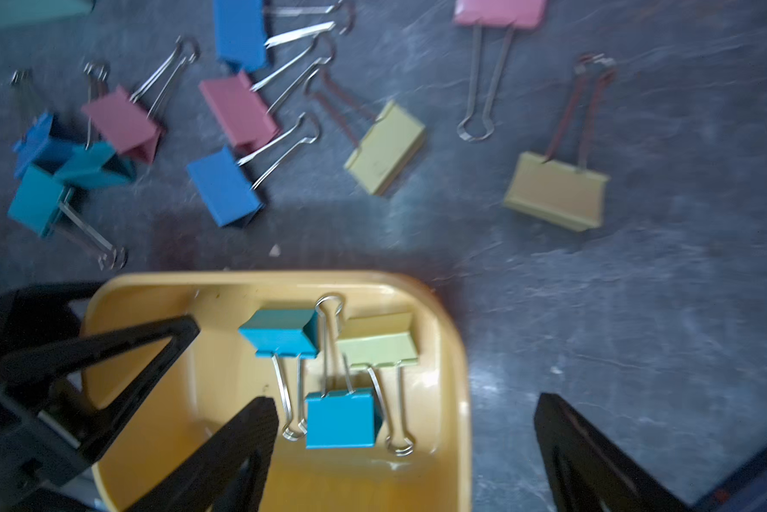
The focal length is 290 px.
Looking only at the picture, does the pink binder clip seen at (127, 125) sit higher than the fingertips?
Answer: Yes
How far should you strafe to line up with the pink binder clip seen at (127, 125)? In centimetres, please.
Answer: 22.0cm to the left
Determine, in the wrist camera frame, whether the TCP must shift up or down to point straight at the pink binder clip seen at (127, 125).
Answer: Up
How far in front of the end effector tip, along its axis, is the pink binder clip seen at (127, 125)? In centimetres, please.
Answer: 18.2cm
